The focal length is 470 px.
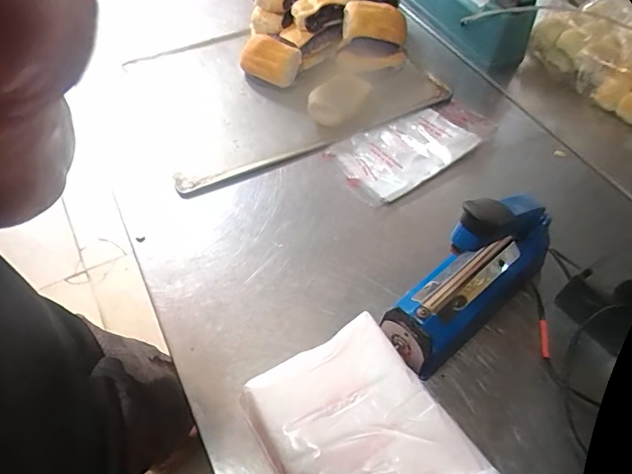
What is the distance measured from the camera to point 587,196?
25.44 inches

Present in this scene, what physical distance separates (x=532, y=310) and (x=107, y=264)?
1.27 meters

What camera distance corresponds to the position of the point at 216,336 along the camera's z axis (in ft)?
1.70

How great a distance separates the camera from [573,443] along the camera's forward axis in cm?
45.0

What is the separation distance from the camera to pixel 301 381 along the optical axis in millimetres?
433

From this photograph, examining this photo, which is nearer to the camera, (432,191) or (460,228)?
(460,228)

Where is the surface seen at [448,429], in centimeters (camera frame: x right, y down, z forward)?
(11.5, 16.7, 40.9)

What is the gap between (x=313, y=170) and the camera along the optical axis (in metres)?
0.67

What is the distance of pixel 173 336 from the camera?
0.52 m

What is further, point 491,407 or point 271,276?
point 271,276

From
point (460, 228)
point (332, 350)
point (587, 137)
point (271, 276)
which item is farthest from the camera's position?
point (587, 137)

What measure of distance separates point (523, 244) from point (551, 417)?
173mm

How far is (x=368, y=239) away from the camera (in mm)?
601

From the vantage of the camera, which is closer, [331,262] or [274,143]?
[331,262]

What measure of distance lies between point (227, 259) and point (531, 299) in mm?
360

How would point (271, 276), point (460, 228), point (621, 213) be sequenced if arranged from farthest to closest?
point (621, 213) > point (271, 276) > point (460, 228)

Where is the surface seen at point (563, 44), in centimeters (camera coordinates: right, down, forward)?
(40.9, -31.9, 77.8)

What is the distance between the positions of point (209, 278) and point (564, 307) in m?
0.41

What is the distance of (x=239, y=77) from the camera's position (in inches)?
30.60

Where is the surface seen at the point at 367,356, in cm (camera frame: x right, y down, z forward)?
(4.9, 11.3, 44.6)

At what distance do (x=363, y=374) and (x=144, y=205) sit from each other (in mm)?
381

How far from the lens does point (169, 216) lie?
24.39 inches

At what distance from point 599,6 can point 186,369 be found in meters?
0.89
